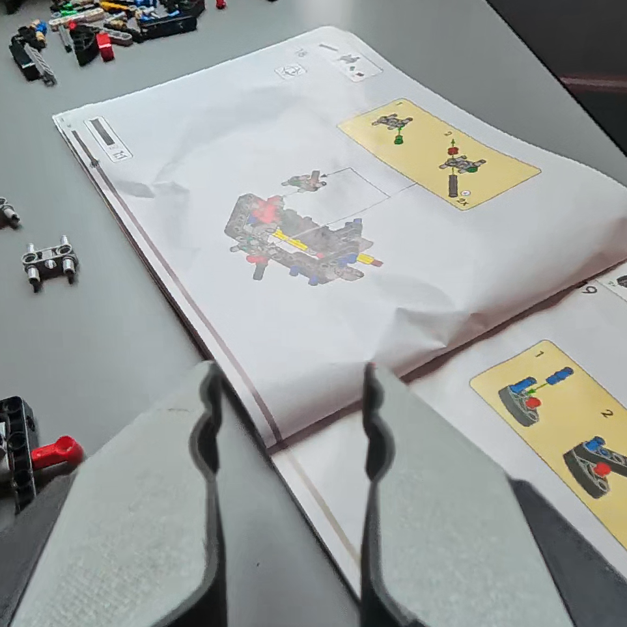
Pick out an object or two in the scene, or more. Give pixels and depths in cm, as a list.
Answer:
- booklet [345, 233]: 25.0 cm

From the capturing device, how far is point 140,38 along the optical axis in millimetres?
400

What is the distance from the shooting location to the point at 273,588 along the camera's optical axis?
0.494 feet

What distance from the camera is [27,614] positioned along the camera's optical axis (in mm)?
61

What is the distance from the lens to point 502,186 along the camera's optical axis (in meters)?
0.262

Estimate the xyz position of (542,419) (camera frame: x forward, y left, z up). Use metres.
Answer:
(0.186, -0.081, -0.040)

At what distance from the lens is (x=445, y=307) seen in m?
0.210

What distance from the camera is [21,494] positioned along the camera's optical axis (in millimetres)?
167

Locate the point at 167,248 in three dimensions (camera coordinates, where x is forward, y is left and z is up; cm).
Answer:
(24.7, 6.7, 2.6)

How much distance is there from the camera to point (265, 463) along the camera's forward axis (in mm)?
181

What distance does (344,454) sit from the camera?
7.05 inches
